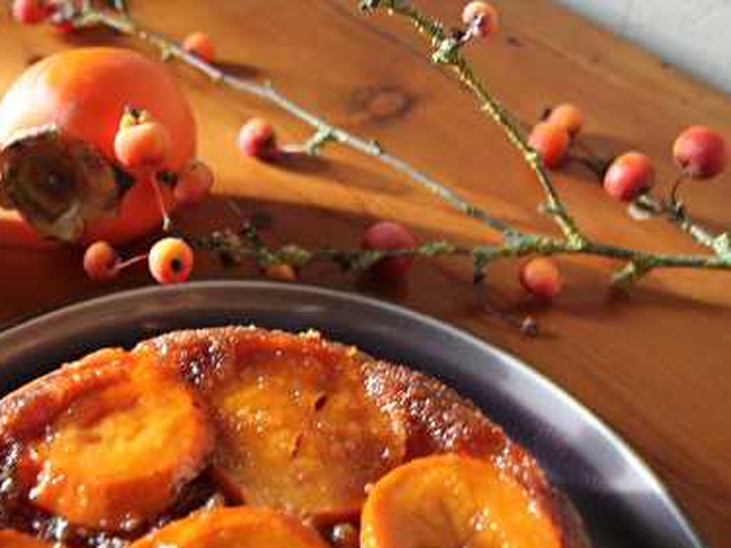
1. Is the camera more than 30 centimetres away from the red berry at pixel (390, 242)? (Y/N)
Y
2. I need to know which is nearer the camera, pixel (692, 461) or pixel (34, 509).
pixel (34, 509)
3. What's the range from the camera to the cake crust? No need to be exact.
about 50 centimetres
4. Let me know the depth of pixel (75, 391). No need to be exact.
about 49 centimetres
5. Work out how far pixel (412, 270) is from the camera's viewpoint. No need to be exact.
about 60 centimetres
